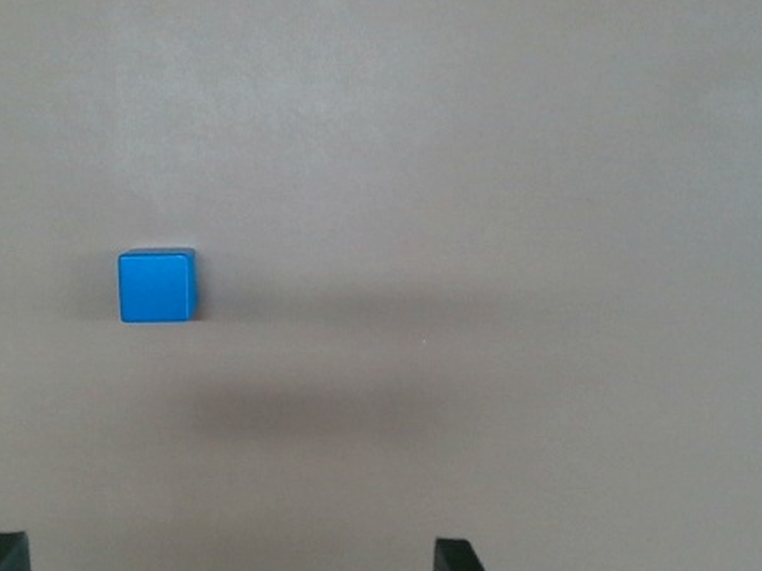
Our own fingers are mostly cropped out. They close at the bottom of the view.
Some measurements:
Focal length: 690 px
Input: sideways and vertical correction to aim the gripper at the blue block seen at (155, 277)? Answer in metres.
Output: Left: 0.078 m and up: 0.039 m
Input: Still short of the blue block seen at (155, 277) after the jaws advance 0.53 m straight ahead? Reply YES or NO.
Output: NO
